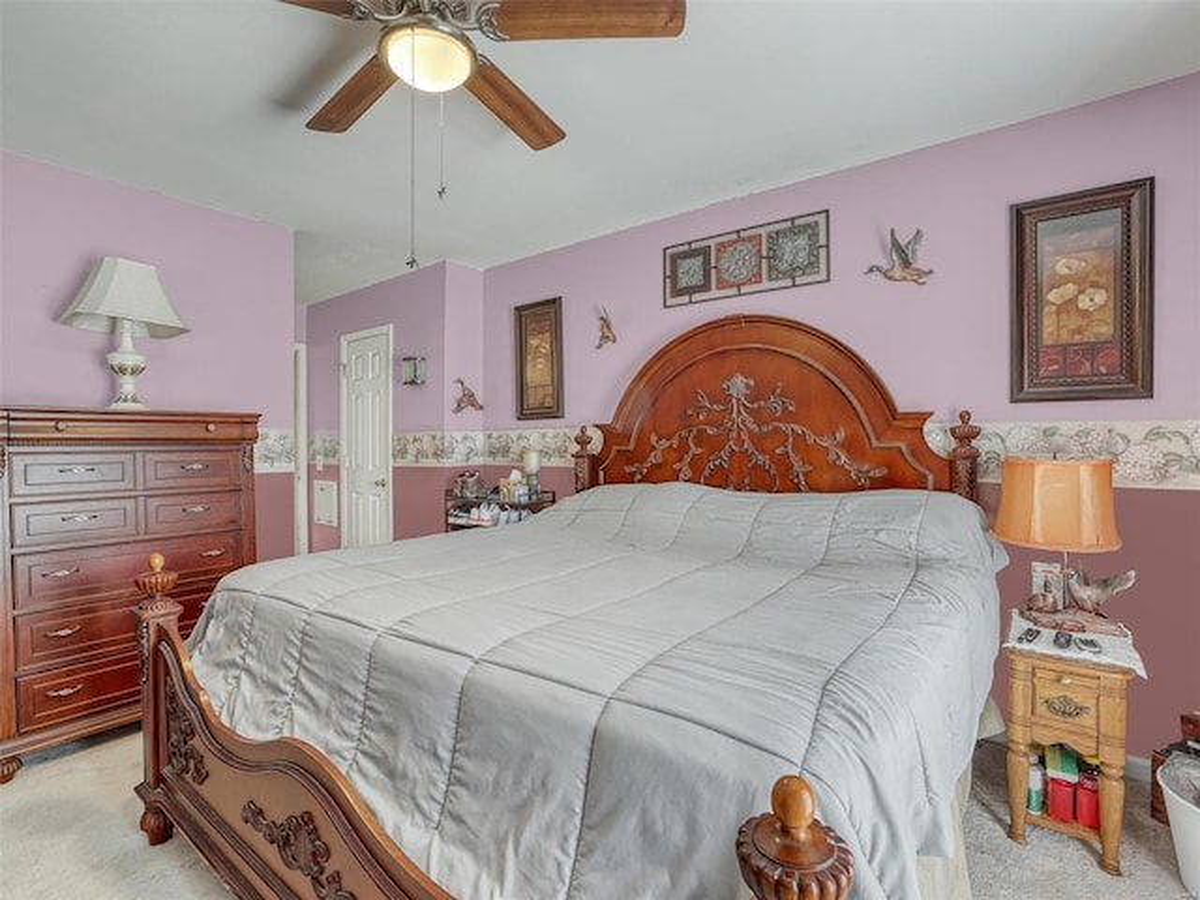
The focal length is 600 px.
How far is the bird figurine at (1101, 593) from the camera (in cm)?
199.4
